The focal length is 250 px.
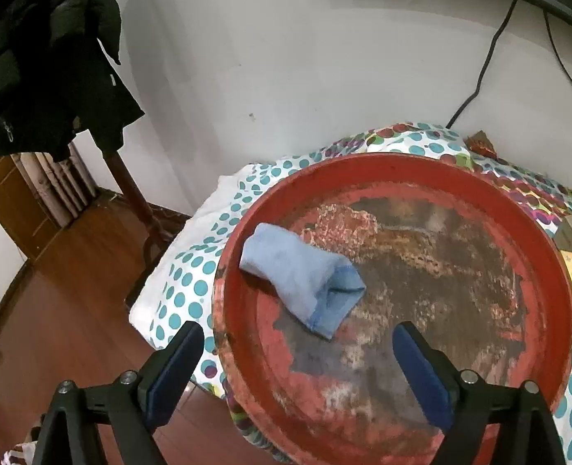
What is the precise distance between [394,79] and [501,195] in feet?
0.923

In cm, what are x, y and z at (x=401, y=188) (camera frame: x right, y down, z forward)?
(14.2, -5.7, 29.0)

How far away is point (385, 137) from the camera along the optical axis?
0.355m

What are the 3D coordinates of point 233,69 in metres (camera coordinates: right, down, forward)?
(-0.130, -0.394, 0.511)

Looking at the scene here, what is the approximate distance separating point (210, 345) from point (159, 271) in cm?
20.0

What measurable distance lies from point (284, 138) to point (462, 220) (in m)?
0.460

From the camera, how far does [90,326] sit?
967 mm

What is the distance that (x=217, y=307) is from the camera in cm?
16.8

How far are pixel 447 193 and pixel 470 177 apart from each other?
39mm

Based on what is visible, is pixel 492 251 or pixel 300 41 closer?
pixel 492 251

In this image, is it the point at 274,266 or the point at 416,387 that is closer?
the point at 416,387

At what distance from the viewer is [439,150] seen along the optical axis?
31.0 cm

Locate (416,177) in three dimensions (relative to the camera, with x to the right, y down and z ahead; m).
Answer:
(0.162, -0.072, 0.285)

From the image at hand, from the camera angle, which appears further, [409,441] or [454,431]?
[409,441]

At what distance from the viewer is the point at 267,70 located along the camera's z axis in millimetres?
478

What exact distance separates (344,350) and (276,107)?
53.0 cm

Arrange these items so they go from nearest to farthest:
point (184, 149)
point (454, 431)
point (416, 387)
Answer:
point (454, 431) < point (416, 387) < point (184, 149)

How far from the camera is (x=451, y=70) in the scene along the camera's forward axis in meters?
0.291

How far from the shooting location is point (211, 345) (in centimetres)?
33.0

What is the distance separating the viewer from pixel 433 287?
0.191 metres

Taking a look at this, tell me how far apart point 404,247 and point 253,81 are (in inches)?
19.85

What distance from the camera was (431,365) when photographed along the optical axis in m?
0.067

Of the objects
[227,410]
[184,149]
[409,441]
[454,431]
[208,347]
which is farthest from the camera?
[184,149]
